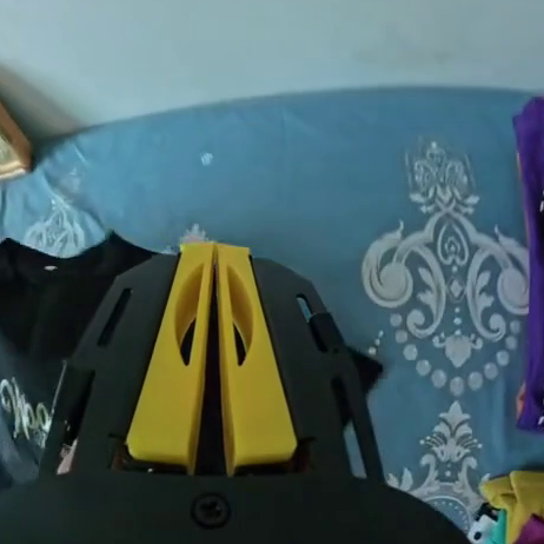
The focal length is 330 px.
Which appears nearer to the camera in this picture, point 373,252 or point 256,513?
point 256,513

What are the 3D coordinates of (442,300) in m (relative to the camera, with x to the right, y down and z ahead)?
(0.241, 0.041, 0.440)

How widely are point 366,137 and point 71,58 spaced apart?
2.386ft

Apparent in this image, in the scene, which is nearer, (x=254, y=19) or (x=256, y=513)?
(x=256, y=513)

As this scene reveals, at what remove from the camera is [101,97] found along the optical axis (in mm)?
746

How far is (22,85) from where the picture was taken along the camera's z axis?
27.62 inches

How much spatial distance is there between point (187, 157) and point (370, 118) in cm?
37.3

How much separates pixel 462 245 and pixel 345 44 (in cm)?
43.1

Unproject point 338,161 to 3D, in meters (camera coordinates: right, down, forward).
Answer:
(0.119, -0.188, 0.555)

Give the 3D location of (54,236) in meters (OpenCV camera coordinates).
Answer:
(-0.536, -0.087, 0.701)

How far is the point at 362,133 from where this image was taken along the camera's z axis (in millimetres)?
560

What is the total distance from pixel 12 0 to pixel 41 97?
0.346m

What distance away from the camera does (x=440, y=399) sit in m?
0.397

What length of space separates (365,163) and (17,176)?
3.505 feet

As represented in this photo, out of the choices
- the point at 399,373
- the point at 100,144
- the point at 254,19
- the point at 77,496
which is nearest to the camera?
the point at 77,496

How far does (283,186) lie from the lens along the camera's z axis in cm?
56.7

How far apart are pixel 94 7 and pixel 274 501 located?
82.3 centimetres

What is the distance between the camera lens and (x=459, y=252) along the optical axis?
45.5 cm

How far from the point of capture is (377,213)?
0.507 metres

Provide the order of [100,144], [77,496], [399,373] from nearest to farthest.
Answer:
1. [77,496]
2. [399,373]
3. [100,144]

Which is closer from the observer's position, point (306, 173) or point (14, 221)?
point (306, 173)

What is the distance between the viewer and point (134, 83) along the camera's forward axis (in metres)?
0.694

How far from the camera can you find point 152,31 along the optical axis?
556 mm
